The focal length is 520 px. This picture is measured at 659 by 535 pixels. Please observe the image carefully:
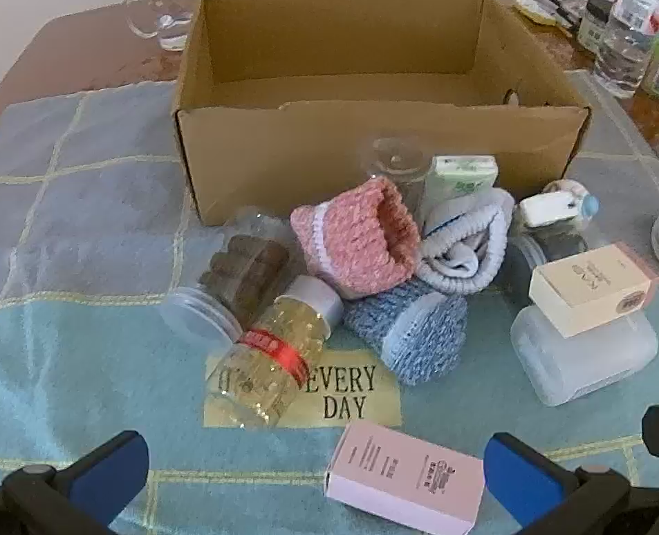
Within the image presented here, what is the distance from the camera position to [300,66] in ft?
1.694

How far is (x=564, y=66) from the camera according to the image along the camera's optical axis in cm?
59.0

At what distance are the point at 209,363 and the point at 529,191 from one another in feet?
0.915

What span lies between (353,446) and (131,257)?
22.2cm

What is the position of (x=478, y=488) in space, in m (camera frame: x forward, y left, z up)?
(0.241, -0.078, -0.113)

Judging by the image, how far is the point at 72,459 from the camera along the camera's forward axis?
0.270m

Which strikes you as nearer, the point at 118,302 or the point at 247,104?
the point at 118,302

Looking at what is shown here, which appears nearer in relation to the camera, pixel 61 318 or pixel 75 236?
pixel 61 318

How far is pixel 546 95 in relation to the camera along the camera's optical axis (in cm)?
38.9

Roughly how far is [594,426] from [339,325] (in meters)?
0.183

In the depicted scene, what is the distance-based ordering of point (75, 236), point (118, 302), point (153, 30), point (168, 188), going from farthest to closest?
point (153, 30), point (168, 188), point (75, 236), point (118, 302)

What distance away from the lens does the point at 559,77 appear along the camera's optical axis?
0.366m

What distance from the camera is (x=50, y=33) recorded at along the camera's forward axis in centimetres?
66.3

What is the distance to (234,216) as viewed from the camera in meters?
0.384

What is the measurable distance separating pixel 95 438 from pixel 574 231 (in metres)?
0.347

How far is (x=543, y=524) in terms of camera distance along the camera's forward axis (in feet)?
0.230

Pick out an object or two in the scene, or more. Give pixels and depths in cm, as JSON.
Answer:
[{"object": "flat pink cardboard box", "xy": [403, 480], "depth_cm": 24.3}, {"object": "round wooden table", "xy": [95, 37], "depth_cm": 63.2}, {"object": "pink knitted pouch", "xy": [358, 238], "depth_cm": 28.6}, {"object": "blue-grey knitted pouch", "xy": [413, 334], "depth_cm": 29.1}, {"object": "white rolled sock", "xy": [469, 245], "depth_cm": 32.2}, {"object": "open brown cardboard box", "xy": [288, 152], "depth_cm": 33.8}]

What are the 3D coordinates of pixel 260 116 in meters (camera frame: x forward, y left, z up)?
(0.312, 0.043, 0.095)
